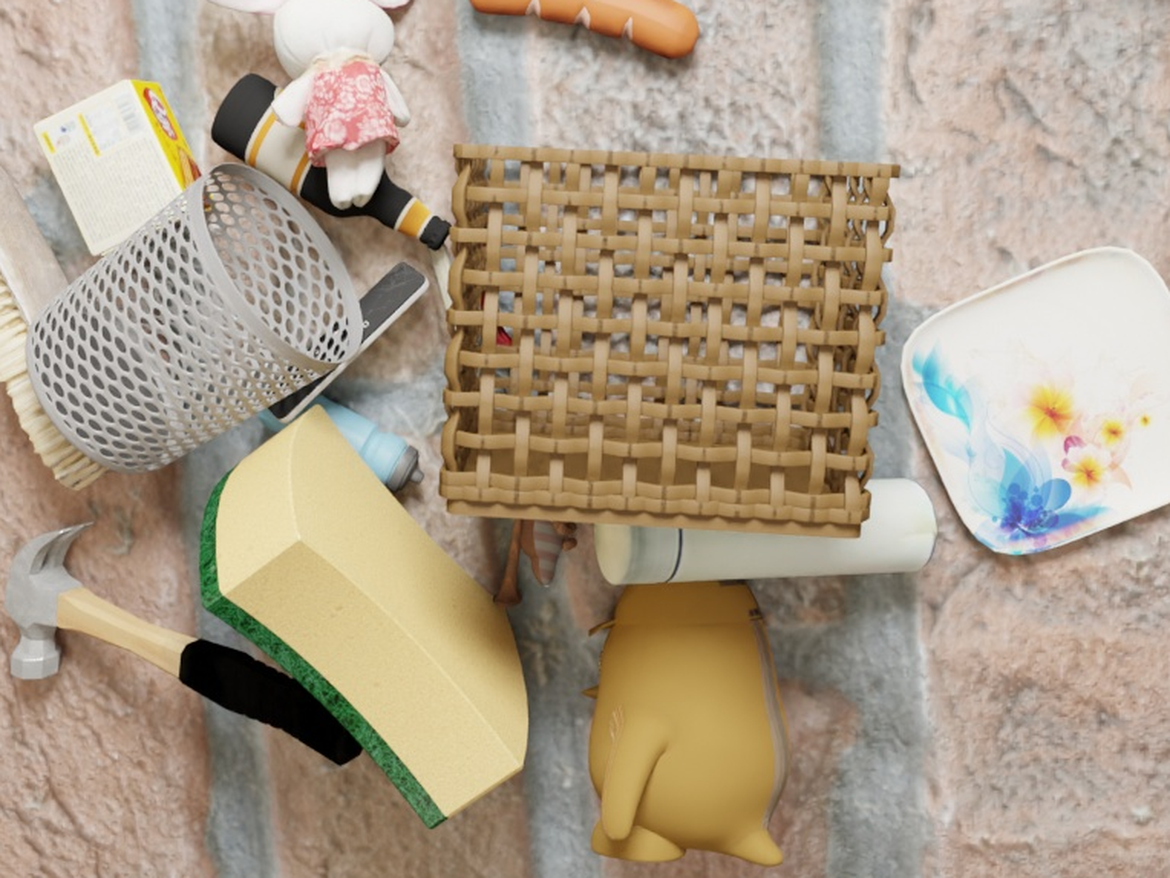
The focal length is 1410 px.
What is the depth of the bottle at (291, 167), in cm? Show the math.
Edges: (227, 93), (437, 250)
Actual size across the line of sight ≈ 18.8 cm
Size in the image = √((437 − 227)² + (250 − 93)²) = 262 px
Distance = focal length × actual size ÷ size in the image = 1410 × 18.8 ÷ 262 = 101.2 cm
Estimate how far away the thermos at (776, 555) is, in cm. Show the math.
Edges: (595, 553), (935, 521)
Actual size across the line of sight ≈ 23.1 cm
Size in the image = √((935 − 595)² + (553 − 521)²) = 342 px
Distance = focal length × actual size ÷ size in the image = 1410 × 23.1 ÷ 342 = 95.2 cm
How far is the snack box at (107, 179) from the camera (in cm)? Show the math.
Edges: (76, 102), (136, 230)
Actual size across the line of sight ≈ 10.3 cm
Size in the image = √((136 − 76)² + (230 − 102)²) = 141 px
Distance = focal length × actual size ÷ size in the image = 1410 × 10.3 ÷ 141 = 103.0 cm
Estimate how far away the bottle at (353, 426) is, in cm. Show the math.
Edges: (268, 410), (415, 484)
Actual size across the line of sight ≈ 12.2 cm
Size in the image = √((415 − 268)² + (484 − 410)²) = 165 px
Distance = focal length × actual size ÷ size in the image = 1410 × 12.2 ÷ 165 = 104.3 cm
